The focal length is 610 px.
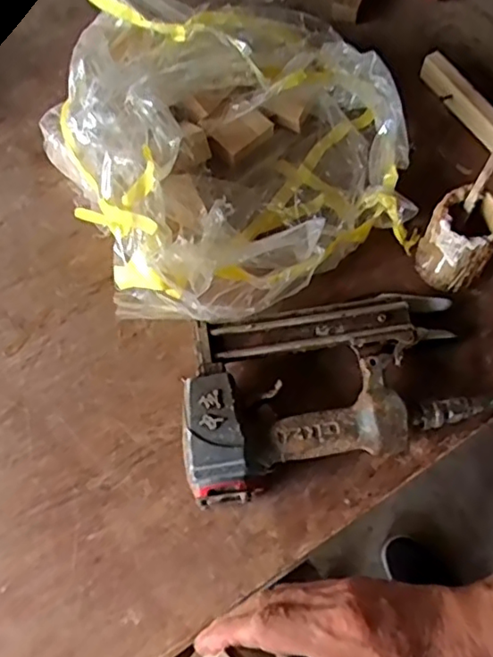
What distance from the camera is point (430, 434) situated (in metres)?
0.56

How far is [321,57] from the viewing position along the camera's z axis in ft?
2.04

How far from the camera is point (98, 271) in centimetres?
63.4

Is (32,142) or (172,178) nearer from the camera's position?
(172,178)

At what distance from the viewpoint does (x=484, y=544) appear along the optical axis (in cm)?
116.0

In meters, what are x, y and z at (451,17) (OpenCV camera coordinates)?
(0.245, -0.372, 0.719)

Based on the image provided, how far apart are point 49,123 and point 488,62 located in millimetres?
504

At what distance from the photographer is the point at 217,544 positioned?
1.727ft

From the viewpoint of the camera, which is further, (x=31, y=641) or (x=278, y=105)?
(x=278, y=105)

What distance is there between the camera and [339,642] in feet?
1.09

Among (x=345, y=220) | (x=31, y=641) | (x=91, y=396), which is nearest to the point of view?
(x=31, y=641)

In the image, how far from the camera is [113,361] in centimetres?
59.0

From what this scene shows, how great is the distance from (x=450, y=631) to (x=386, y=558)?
2.890 feet

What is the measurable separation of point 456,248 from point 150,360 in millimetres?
305

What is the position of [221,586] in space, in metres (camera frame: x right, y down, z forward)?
(-0.021, 0.213, 0.514)

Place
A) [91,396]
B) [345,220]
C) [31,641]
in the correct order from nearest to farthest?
[31,641], [91,396], [345,220]

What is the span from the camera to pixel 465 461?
120.8cm

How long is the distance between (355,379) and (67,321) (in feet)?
0.94

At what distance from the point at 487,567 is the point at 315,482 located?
76.2 cm

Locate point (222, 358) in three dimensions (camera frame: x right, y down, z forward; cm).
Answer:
(-2.1, 2.7, 55.1)

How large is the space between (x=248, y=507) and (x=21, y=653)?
21.0 centimetres

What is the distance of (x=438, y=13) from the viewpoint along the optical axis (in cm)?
72.7

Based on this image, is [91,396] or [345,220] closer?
[91,396]
